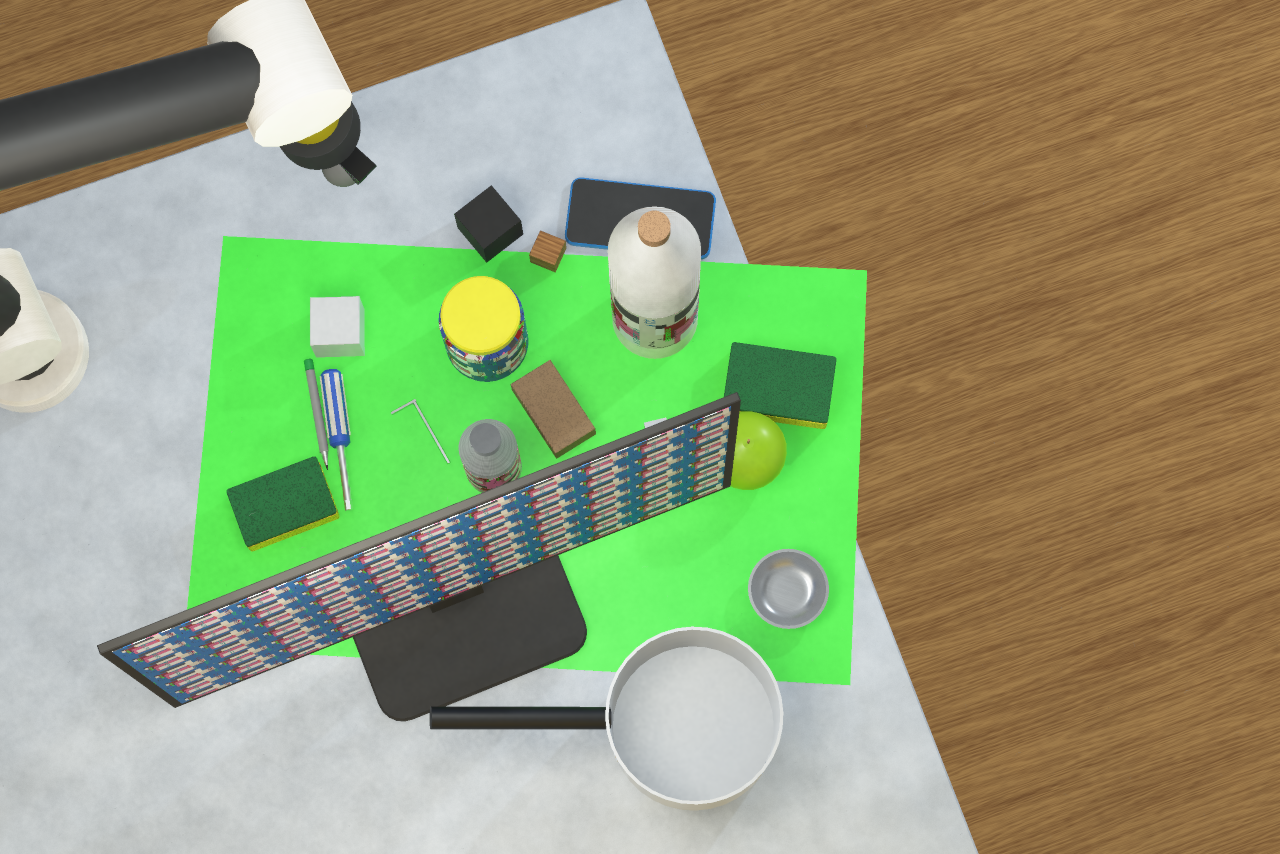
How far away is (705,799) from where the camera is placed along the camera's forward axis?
265.4cm

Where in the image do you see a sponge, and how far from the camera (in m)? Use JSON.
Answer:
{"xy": [282, 503], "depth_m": 2.696}

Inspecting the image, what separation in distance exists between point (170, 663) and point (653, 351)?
2.041 ft

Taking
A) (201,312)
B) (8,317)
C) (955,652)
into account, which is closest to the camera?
(8,317)

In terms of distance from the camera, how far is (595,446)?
273.9 cm

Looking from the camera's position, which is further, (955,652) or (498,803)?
(955,652)

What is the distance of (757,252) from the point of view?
3651mm

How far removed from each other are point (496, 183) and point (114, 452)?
1.569 ft

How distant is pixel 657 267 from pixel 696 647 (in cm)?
41.2

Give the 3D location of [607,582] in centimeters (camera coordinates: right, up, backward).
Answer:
(-3.3, -15.6, -270.8)

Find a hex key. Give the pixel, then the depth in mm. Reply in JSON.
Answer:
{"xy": [426, 424], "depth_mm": 2742}

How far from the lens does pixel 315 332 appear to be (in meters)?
2.72

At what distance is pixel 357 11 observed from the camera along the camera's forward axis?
373.5cm

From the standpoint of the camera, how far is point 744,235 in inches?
143.97

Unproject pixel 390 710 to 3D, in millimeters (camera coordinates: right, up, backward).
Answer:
(-246, -280, -2670)

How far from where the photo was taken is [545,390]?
2.73 m

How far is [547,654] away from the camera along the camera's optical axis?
268.1 cm

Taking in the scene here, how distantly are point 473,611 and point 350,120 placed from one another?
512 millimetres

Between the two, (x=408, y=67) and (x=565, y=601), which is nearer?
(x=565, y=601)
